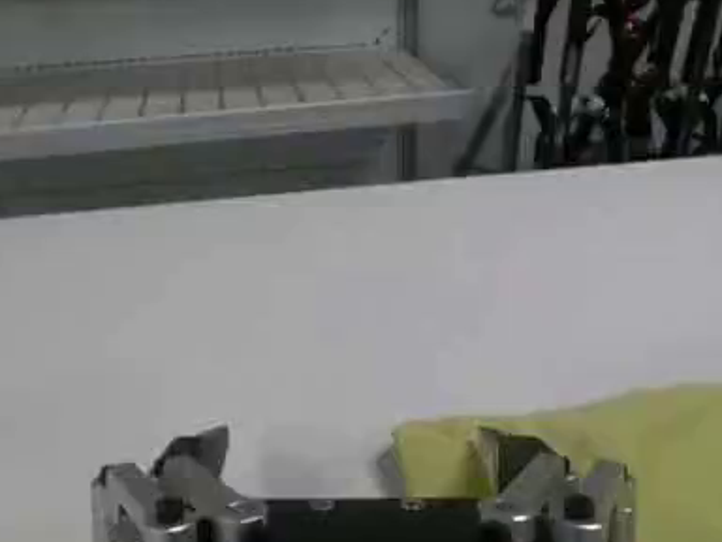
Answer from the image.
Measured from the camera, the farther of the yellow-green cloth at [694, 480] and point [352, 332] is point [352, 332].
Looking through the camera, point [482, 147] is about 1351 mm away.
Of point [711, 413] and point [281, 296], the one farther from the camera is point [281, 296].
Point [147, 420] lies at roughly 245 mm from the camera.
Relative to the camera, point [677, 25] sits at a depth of 1081 mm.
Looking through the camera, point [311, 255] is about 367 mm away.
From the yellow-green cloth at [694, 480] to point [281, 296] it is 200 mm.
